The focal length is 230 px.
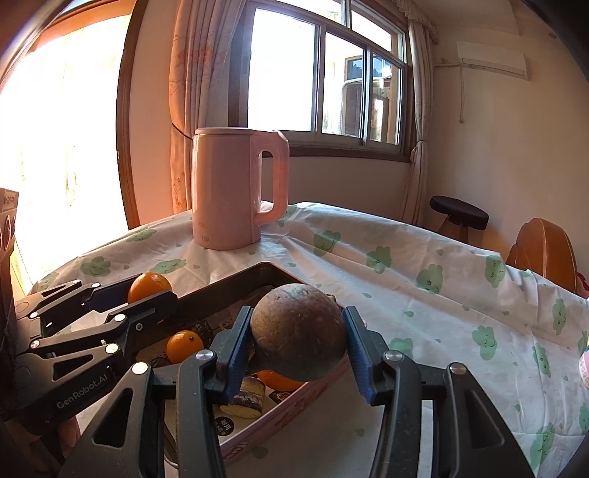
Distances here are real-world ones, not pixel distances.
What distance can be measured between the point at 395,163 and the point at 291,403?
84.01 inches

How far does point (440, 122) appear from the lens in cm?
172.2

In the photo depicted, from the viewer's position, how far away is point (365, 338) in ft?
0.28

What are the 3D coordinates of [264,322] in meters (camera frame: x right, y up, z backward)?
(-0.014, -0.029, -0.092)

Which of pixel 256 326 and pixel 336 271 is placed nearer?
pixel 256 326

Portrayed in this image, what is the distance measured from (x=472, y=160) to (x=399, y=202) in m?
0.95

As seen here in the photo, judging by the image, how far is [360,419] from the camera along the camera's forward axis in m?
0.14

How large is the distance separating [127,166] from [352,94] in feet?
5.19

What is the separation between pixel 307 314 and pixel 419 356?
0.19 meters

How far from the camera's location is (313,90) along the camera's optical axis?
118.0 centimetres

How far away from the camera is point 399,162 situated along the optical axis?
1.85m

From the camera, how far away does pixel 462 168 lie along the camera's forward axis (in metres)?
1.72

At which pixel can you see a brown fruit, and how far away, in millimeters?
(299, 333), 87 millimeters

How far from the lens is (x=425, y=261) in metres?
0.32

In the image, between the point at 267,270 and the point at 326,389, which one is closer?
the point at 326,389

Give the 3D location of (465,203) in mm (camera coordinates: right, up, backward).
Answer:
(1627, 482, -1702)

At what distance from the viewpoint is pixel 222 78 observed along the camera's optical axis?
750 mm

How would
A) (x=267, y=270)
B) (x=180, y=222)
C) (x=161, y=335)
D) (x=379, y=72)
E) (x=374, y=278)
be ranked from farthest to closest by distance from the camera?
(x=379, y=72) > (x=180, y=222) > (x=374, y=278) > (x=267, y=270) > (x=161, y=335)
